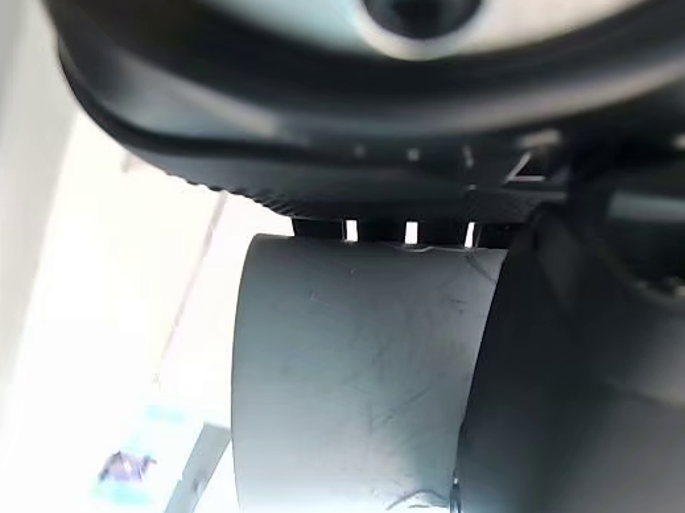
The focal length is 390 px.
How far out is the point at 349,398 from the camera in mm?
79

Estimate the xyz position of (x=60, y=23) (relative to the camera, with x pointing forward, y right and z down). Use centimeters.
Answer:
(4.8, -3.0, -2.5)

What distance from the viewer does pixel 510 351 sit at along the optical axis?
0.06 m

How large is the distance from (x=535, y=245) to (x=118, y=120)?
0.185 feet

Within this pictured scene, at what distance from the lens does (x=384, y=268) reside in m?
0.09

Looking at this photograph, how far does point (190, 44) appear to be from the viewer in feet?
0.15

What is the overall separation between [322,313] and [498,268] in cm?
4.1

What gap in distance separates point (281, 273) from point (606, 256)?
6.7cm

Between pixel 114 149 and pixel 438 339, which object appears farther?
pixel 114 149

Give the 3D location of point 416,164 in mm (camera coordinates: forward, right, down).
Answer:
(53, 10, -12)

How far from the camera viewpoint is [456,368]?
78 mm

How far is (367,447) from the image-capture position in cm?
7.7

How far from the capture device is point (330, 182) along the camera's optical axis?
6.3 centimetres

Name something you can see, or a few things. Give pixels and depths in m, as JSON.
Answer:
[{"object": "cup", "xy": [353, 372], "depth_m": 0.080}]

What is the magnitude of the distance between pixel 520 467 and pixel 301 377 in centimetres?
4.6

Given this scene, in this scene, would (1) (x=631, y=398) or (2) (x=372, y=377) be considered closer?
(1) (x=631, y=398)

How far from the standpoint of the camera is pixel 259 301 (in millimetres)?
88

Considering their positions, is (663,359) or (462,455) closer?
(663,359)
